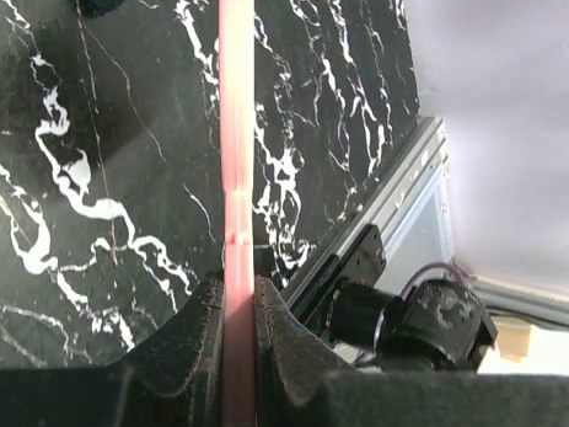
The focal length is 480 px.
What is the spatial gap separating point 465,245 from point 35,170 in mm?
658

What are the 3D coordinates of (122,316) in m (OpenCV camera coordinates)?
(-0.102, 0.065, 0.293)

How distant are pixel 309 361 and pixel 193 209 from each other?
0.255 meters

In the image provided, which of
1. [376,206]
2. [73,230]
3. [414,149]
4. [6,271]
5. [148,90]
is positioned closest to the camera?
[6,271]

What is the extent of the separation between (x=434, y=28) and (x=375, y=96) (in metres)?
0.114

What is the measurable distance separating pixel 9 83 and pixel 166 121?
0.096 m

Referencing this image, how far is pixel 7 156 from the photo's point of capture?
22.4 centimetres

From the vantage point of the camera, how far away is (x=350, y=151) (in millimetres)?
479

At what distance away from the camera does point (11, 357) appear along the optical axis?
0.786ft

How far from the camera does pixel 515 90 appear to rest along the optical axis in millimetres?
544

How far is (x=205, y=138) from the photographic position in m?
0.325

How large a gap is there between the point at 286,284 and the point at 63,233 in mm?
221

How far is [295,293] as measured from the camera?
1.461 feet

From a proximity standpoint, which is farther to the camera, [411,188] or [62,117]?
[411,188]

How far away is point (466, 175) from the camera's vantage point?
2.166 ft

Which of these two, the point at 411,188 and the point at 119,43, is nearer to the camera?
the point at 119,43

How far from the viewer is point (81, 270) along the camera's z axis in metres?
0.265

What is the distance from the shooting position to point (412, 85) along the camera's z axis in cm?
56.4

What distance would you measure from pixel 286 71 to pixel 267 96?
0.030 m

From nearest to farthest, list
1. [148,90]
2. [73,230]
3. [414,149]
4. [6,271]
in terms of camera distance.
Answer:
[6,271]
[73,230]
[148,90]
[414,149]

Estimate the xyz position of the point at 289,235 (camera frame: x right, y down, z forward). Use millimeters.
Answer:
(4, 19, 420)

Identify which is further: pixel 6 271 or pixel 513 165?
pixel 513 165

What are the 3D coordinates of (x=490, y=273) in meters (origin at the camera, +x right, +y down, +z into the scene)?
(0.318, 0.094, 0.765)
